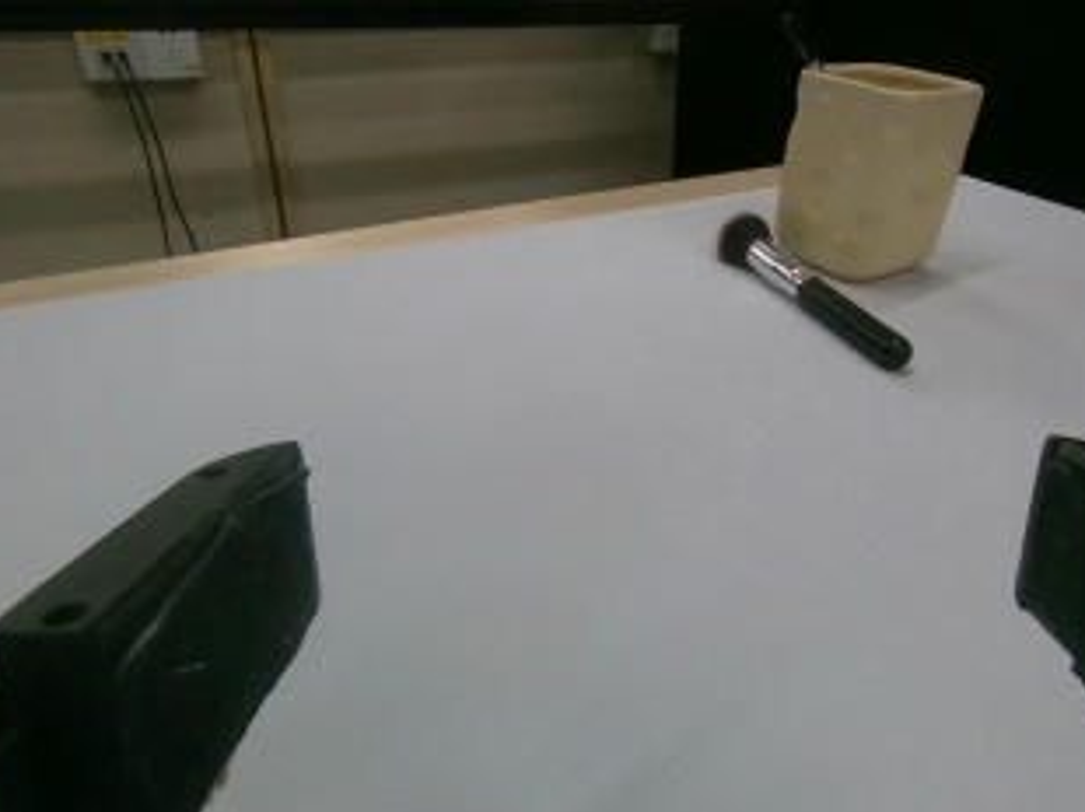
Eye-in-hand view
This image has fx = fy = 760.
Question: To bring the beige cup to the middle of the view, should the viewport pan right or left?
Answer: right

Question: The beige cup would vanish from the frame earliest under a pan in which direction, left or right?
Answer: left

